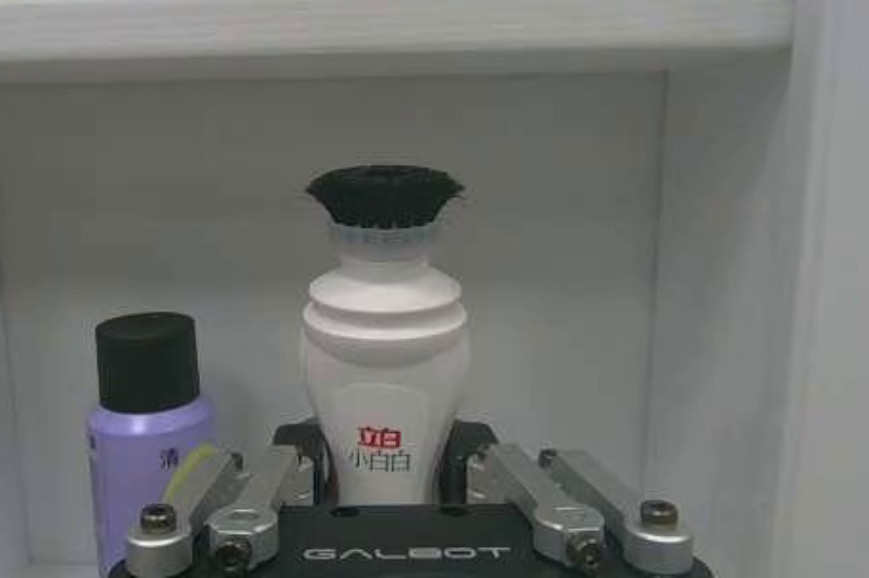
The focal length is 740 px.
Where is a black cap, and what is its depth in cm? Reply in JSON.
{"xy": [143, 352], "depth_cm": 23.8}
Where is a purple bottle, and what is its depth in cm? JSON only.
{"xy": [153, 419], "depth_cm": 24.2}
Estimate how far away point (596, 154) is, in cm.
28.0
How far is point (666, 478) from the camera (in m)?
0.26
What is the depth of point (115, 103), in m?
0.28
